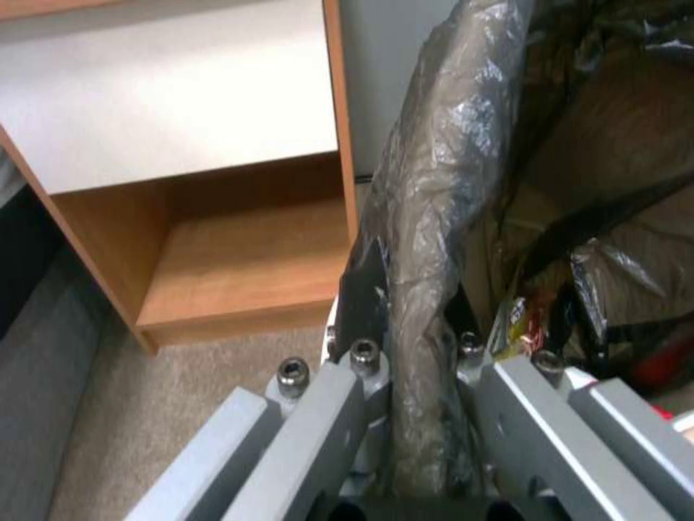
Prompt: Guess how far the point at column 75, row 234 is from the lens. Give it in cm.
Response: 45.1 cm

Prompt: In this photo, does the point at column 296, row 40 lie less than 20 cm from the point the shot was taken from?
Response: no

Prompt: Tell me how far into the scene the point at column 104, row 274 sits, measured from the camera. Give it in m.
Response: 0.501 m

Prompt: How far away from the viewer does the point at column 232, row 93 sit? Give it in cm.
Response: 35.4 cm

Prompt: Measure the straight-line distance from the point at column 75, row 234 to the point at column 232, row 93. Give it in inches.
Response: 10.7 in

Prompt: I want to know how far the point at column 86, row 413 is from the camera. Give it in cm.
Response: 55.4 cm

